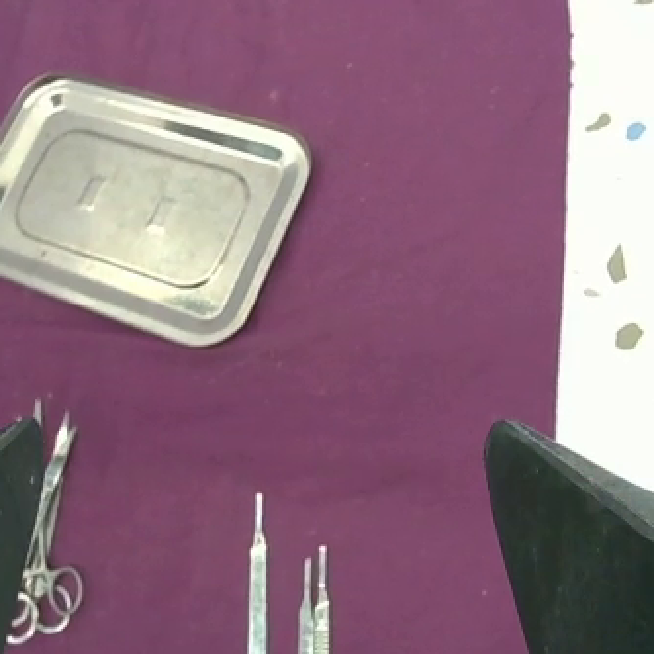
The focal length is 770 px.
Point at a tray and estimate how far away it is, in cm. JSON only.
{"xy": [140, 208], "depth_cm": 54.8}
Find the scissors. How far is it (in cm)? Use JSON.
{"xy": [51, 592], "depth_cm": 47.6}
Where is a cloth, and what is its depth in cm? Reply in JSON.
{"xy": [400, 331], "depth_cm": 47.7}
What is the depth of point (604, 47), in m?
0.502
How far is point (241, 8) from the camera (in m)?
0.580
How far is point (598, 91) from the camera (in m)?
0.494
